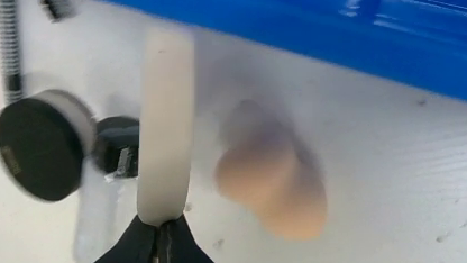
What's the overall length of the pale strip? Roughly is fine.
Answer: Around 5 cm, longest side.
camera to the pale strip distance pls
Roughly is fine.
Answer: I'd say 12 cm.
